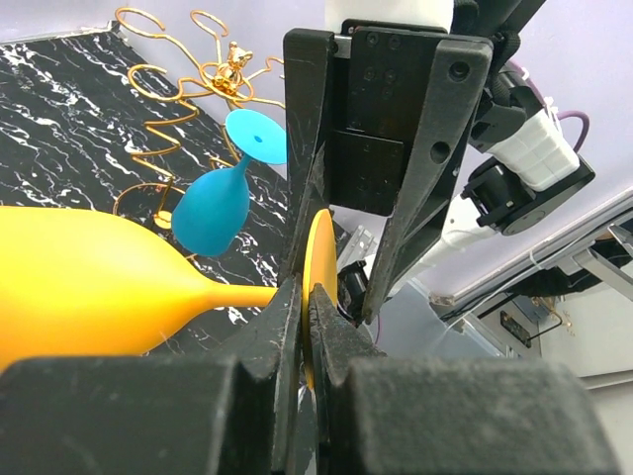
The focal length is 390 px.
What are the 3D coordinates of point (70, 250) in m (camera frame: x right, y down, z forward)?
(-0.097, 0.004, 0.156)

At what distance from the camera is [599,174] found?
69.1 cm

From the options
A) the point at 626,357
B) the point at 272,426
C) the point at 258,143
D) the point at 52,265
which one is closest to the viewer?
the point at 272,426

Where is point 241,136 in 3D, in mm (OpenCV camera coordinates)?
(-65, -100, 373)

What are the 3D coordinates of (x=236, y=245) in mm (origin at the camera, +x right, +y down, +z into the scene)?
(-132, 10, 706)

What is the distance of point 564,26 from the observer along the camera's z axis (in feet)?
1.95

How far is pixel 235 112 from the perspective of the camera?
390 mm

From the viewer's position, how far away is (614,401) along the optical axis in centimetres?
212.8

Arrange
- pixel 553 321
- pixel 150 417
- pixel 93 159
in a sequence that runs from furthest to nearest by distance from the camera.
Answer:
pixel 553 321 > pixel 93 159 > pixel 150 417

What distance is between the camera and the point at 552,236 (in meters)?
0.77

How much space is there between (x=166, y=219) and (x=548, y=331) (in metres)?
2.92

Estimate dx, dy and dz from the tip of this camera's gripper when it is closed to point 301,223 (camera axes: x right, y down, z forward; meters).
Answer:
(-0.002, -0.027, 0.032)

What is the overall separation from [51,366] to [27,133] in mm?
734

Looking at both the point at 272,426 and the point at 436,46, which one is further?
the point at 436,46

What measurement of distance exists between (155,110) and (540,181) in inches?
28.02

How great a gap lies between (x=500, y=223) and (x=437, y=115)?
0.39 meters

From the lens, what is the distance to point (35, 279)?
15.1 cm

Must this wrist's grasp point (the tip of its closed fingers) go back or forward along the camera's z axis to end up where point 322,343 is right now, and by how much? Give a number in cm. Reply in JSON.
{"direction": "back", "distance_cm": 6.4}

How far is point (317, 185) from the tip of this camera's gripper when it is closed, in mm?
66

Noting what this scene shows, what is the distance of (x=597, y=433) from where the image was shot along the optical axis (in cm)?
3.0

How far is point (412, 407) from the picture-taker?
31mm

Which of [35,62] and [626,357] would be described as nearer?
[35,62]

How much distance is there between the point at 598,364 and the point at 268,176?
2.47 metres

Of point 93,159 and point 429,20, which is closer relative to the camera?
point 429,20

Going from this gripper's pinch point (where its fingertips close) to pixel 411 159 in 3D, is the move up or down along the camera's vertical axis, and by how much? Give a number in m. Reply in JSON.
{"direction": "up", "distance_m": 0.054}

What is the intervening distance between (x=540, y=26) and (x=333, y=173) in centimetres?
59.8

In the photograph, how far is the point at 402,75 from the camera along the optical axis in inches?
6.99
